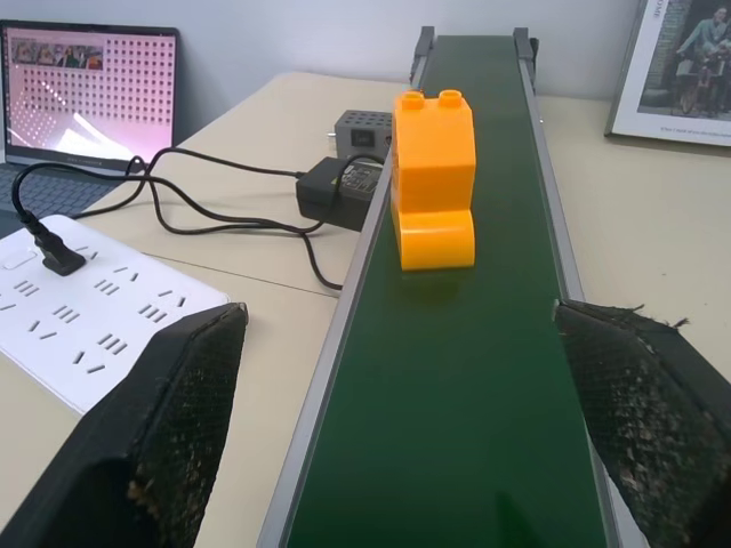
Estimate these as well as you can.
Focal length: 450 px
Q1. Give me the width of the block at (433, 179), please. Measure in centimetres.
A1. 3.6 cm or so.

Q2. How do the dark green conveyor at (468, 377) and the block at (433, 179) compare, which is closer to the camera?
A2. The dark green conveyor is in front.

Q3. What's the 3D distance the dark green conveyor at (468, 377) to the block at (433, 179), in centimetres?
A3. Estimated: 8.6 cm.

